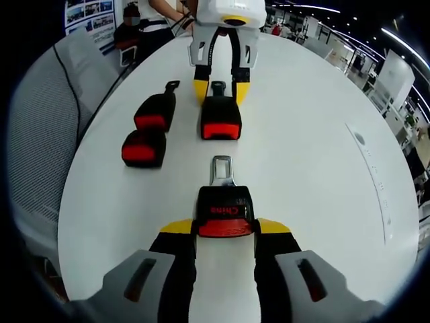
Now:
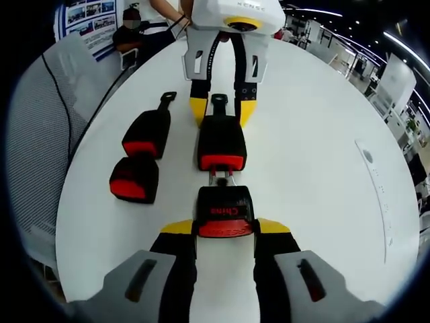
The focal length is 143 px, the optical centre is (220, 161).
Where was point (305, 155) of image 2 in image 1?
[296, 131]
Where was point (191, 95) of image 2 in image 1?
[195, 78]
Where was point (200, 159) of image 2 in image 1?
[203, 128]
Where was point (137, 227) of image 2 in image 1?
[144, 190]
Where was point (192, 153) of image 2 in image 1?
[195, 127]
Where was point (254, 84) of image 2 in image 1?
[247, 69]
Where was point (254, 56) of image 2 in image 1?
[247, 46]
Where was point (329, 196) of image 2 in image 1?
[321, 167]
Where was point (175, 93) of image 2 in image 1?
[178, 81]
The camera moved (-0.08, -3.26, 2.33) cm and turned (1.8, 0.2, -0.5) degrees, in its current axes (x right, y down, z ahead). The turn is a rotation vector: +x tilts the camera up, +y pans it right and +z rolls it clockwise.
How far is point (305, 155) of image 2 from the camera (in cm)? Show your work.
Same point in image 1: (296, 131)
Lens distortion: too large to triangulate
Depth ≈ 18.6 cm
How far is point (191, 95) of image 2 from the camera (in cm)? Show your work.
Same point in image 1: (195, 78)
Lens distortion: too large to triangulate
Depth ≈ 15.3 cm
